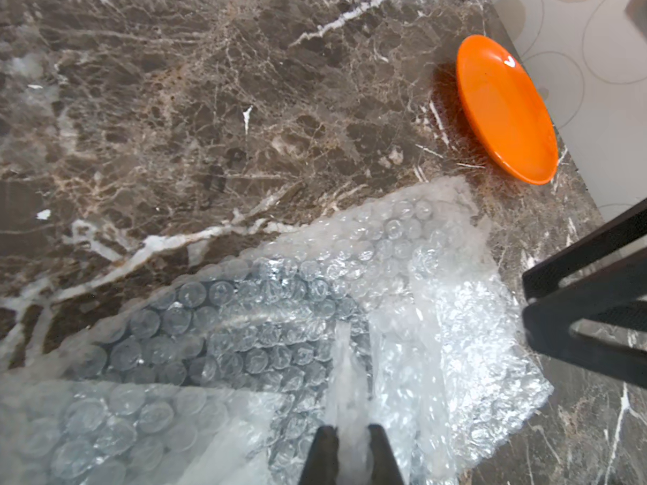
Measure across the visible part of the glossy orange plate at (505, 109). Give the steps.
Actual size ≈ 15.0 cm
Opposite edges: (464, 40), (546, 184)
Size in pixels = √((546 − 464)² + (184 − 40)²) = 166 px
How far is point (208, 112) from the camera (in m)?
0.187
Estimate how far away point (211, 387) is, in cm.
14.5
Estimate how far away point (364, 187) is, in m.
0.234
